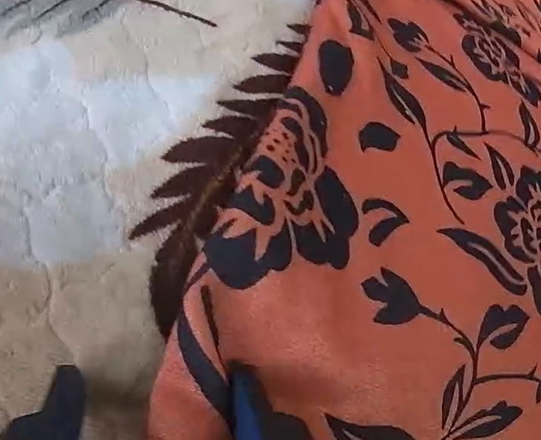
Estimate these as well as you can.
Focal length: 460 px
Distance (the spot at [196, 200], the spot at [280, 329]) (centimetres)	4.6
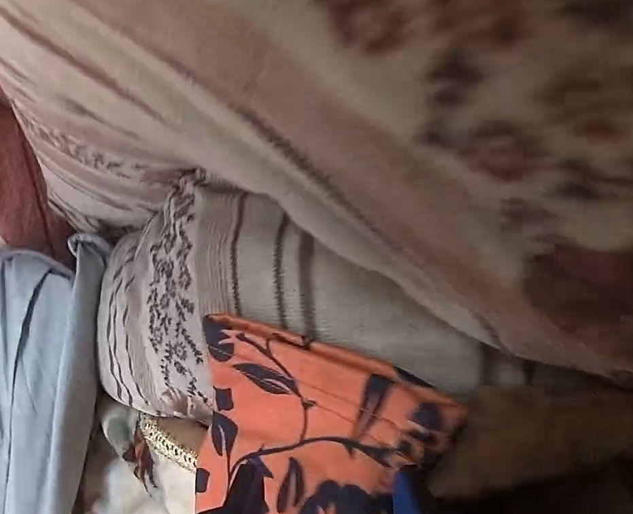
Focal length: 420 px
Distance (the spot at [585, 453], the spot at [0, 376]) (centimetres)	37.9
